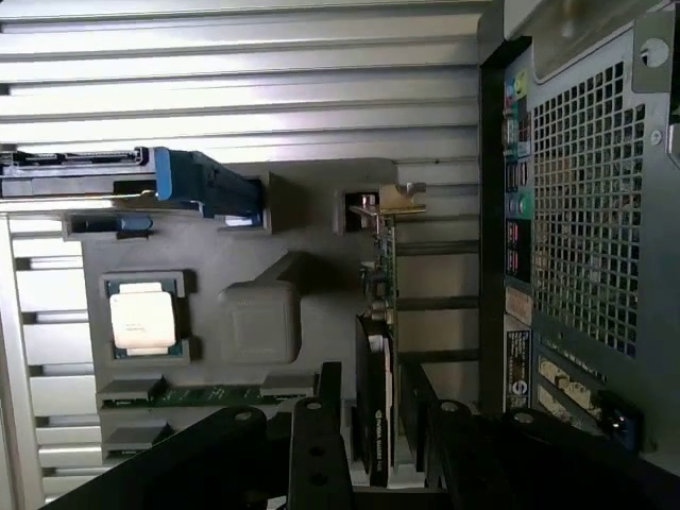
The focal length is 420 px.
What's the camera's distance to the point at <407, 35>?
0.279 metres.
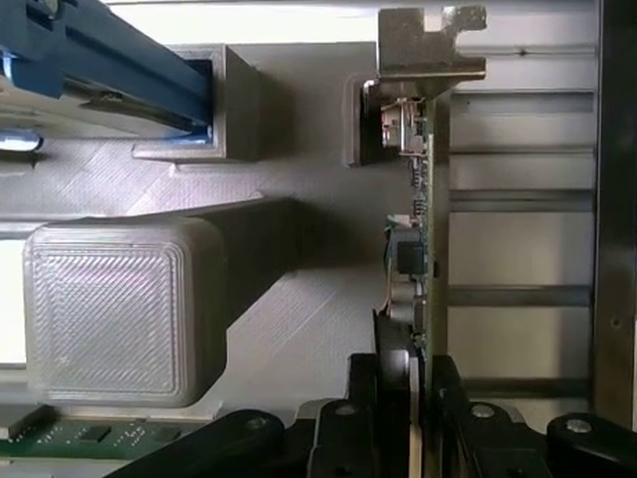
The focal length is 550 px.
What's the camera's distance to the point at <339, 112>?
0.217 metres.
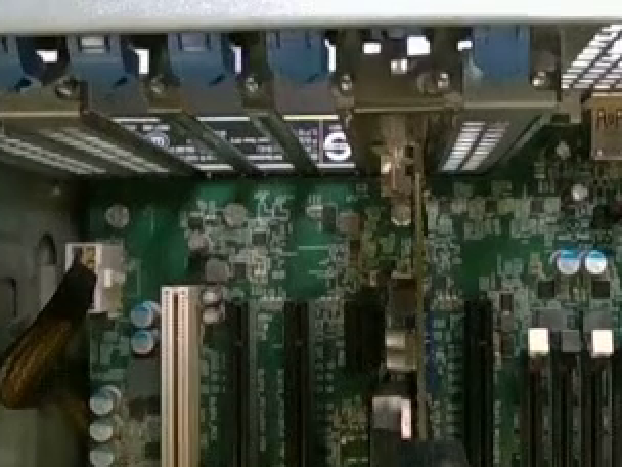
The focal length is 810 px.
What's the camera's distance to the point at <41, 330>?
0.221 metres.
